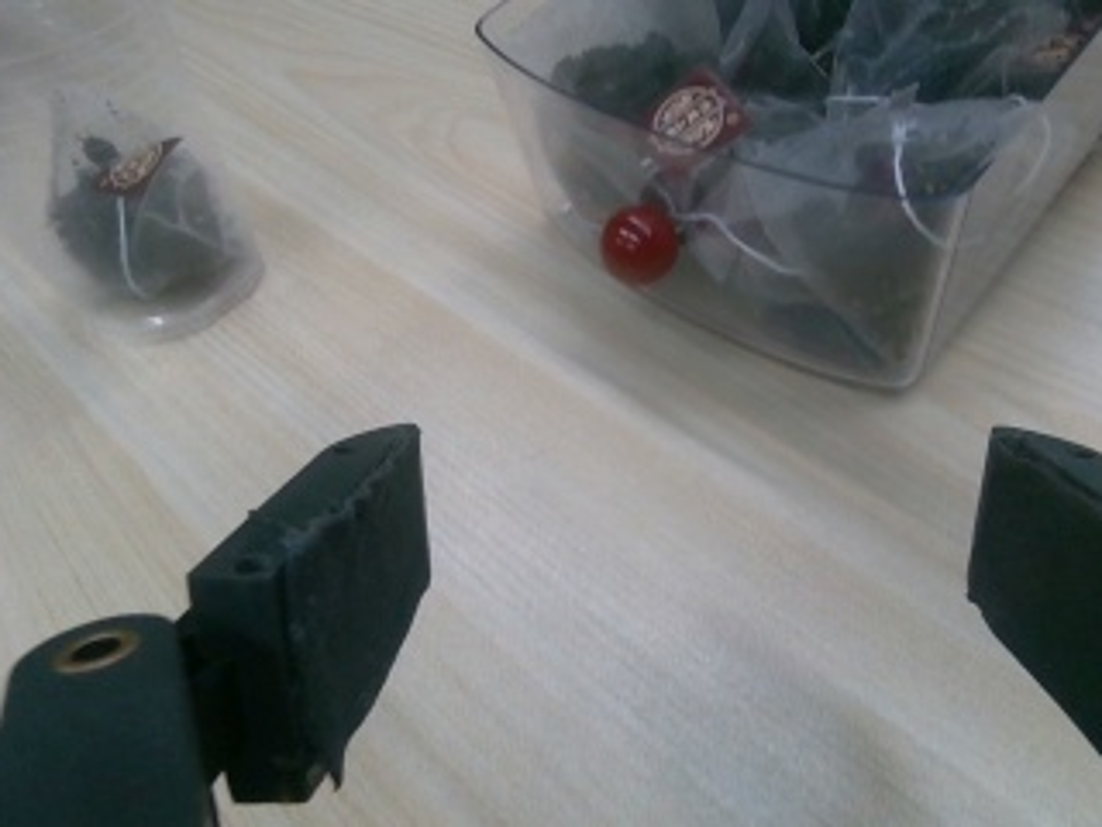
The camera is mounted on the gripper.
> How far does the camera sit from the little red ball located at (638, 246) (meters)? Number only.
0.16
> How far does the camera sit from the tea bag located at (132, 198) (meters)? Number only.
0.18
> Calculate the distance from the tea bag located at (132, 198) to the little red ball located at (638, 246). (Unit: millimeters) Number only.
126
